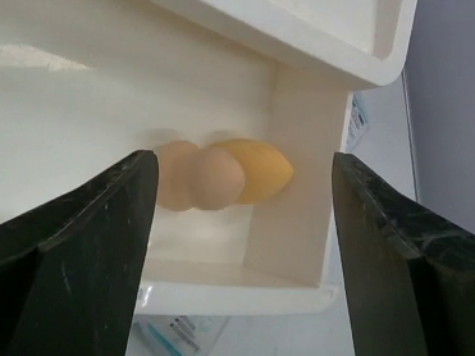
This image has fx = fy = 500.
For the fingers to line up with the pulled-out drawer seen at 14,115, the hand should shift 4.4 inches left.
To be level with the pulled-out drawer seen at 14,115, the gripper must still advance 2.6 inches.
